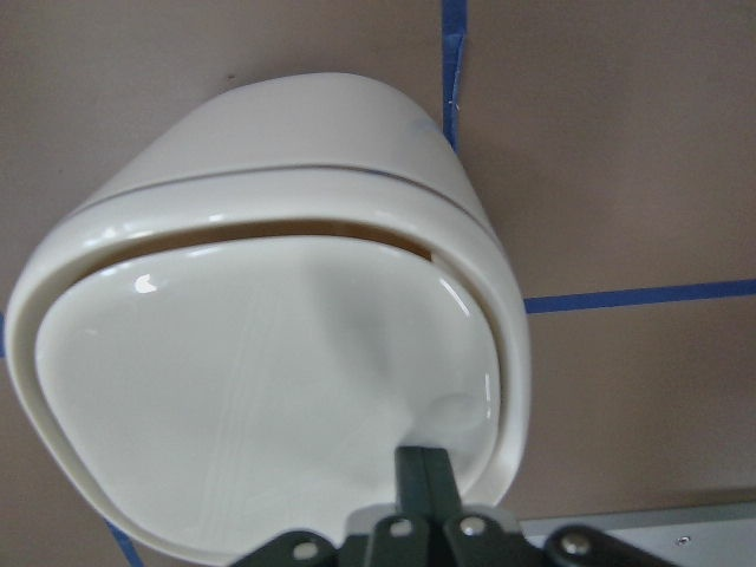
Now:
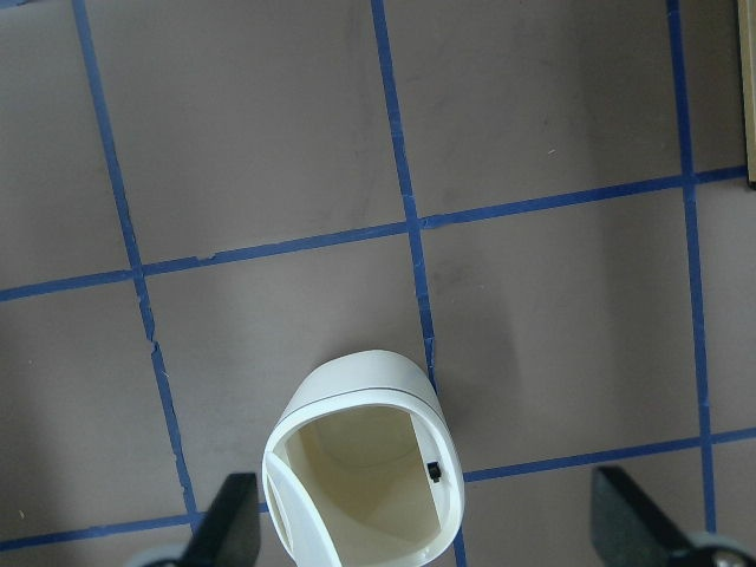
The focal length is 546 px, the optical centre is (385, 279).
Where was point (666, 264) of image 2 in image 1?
out of view
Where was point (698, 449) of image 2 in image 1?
out of view
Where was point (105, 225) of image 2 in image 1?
out of view
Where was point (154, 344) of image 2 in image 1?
out of view
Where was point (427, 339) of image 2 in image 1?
[449, 37]
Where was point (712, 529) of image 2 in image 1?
out of view
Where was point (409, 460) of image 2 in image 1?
hidden
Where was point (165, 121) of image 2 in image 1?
out of view
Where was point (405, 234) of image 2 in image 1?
out of view
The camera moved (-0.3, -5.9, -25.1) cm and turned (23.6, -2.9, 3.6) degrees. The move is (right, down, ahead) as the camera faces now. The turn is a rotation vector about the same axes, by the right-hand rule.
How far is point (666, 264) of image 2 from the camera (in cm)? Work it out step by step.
In image 1: out of view, so can't triangulate
Depth by eye: about 47.8 cm
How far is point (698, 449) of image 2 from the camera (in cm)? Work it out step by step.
In image 1: out of view, so can't triangulate
Depth by eye: about 50.5 cm
